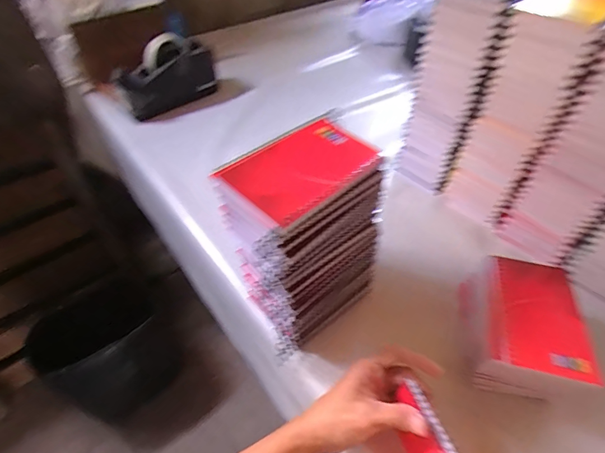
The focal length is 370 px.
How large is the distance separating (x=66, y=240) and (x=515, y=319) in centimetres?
107.3

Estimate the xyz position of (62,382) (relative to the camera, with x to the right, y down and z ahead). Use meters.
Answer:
(-0.523, 0.341, 0.804)

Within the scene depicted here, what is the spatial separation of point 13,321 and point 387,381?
1.055 m

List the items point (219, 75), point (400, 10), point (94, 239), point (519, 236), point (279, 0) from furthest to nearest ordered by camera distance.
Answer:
point (279, 0) > point (94, 239) > point (400, 10) > point (219, 75) > point (519, 236)

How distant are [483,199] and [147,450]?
41.87 inches

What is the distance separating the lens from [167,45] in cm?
68.7

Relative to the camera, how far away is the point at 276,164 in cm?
29.9

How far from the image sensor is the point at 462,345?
41.0 centimetres

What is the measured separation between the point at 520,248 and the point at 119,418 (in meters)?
1.067

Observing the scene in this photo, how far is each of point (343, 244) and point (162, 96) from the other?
532 millimetres

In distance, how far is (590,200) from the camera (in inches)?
16.83

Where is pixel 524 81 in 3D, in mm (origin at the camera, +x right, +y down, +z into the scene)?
(253, -165, 420)

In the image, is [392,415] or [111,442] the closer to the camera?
[392,415]

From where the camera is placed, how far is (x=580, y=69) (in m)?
0.370

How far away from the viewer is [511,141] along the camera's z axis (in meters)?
0.466

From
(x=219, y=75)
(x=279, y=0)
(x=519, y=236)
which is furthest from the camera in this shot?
(x=279, y=0)

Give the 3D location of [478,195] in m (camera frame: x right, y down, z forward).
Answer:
(0.257, -0.045, 0.537)

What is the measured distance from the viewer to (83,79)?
0.761m

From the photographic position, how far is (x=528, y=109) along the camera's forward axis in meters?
0.432

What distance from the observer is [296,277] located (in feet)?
1.076

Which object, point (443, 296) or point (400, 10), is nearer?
point (443, 296)

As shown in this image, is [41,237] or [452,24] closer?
[452,24]

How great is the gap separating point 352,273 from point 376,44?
748 mm
